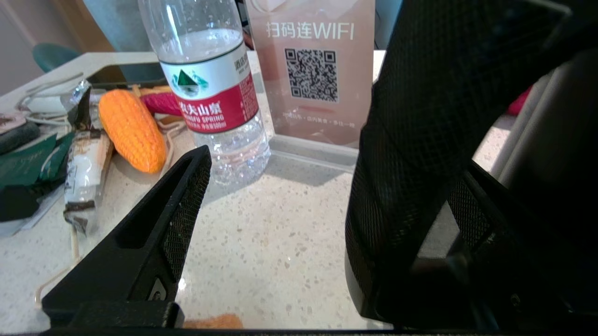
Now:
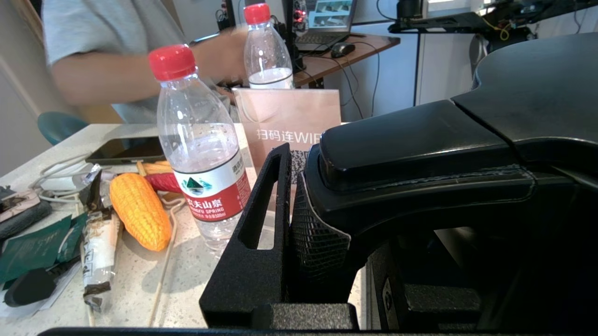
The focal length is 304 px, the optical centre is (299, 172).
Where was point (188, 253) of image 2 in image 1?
hidden
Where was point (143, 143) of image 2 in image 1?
[141, 69]
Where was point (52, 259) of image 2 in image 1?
[34, 177]
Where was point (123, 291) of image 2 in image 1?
[111, 214]
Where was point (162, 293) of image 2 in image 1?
hidden
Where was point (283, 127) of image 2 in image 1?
[299, 16]
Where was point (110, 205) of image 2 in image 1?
[100, 126]
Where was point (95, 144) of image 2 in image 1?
[90, 70]
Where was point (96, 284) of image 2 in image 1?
[79, 202]
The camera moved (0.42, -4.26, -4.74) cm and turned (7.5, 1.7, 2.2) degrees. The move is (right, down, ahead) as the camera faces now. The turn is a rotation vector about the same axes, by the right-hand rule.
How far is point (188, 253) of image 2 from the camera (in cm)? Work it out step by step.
Same point in image 1: hidden, so can't triangulate
Depth by eye ≈ 33.5 cm
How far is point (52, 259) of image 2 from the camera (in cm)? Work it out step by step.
Same point in image 1: (34, 177)
Lens distortion: small
Without the rotation = (34, 177) rotated by (-7.5, -1.7, -2.2) degrees = (15, 229)
Disparity in x = 15 − 52 = -37 px
Pixels from centre = 15 − 299 = -284 px
Depth = (focal length × move right − pixels from centre × move ahead) / disparity = (304 × 0.42 − (-284) × (-4.74)) / (-37) = (127.68 − 1346.16) / (-37) = -1218.48 / (-37) = 32.9 cm
